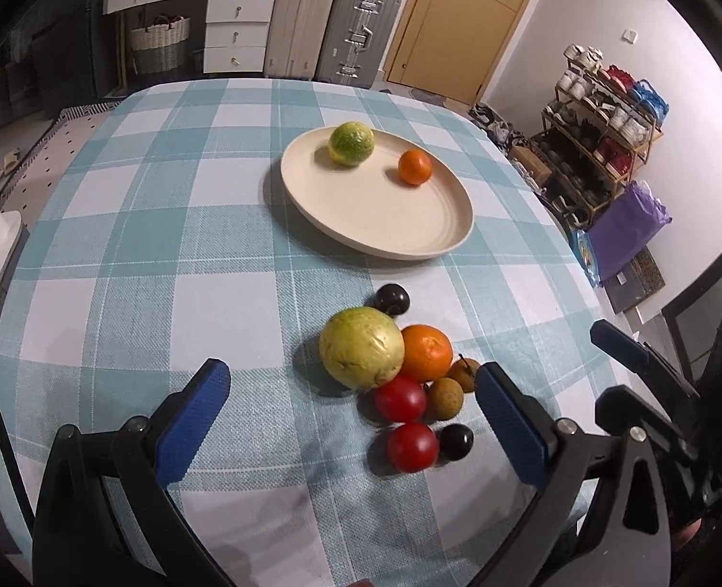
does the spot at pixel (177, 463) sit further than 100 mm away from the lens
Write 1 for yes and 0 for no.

0

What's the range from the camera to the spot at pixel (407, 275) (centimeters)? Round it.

28 cm

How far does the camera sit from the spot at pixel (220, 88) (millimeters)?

401 mm

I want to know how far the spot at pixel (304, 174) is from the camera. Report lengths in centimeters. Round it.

31 cm

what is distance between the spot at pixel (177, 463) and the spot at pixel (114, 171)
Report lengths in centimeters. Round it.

37 cm

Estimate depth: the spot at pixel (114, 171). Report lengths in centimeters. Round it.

25 cm

